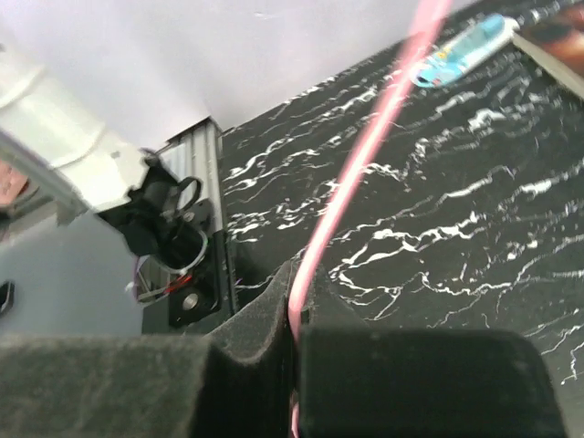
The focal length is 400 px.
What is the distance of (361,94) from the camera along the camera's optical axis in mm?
601

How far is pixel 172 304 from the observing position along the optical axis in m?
0.505

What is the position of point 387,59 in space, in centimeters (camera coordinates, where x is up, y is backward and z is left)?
(25.6, -62.7, -15.4)

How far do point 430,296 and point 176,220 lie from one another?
0.972ft

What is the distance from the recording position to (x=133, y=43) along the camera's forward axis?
64.7 cm

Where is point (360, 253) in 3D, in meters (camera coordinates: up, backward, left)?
(-0.037, -0.426, -0.075)

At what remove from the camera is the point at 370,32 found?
687 mm

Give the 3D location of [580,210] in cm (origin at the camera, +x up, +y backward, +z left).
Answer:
(0.8, -34.2, -26.7)

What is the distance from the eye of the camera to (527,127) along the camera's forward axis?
42.4 cm

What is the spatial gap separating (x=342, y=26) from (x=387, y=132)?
26.5 cm

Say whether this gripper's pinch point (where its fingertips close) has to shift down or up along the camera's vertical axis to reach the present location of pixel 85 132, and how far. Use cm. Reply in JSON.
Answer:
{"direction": "up", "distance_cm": 9.8}

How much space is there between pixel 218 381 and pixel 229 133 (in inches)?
27.42

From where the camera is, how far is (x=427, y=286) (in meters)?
0.368

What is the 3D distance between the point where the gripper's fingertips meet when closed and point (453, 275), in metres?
0.262

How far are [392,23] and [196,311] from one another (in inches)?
22.62

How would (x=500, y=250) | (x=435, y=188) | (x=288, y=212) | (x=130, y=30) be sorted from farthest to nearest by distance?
(x=130, y=30)
(x=288, y=212)
(x=435, y=188)
(x=500, y=250)

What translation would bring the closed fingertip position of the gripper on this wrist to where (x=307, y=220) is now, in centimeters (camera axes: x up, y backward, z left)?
(1.7, -34.3, -1.6)

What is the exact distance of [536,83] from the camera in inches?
17.96

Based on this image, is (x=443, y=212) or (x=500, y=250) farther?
(x=443, y=212)

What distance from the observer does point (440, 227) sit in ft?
1.310

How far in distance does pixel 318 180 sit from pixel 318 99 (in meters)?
0.187

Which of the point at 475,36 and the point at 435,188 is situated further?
the point at 475,36

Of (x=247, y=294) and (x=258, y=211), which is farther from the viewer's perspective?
(x=258, y=211)

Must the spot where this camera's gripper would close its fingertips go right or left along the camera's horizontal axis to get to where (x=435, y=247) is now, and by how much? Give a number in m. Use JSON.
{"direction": "right", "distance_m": 0.141}

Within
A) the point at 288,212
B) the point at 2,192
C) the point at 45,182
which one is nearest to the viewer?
the point at 288,212

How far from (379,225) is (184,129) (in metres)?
0.480

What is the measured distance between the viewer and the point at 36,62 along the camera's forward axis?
1.170 ft
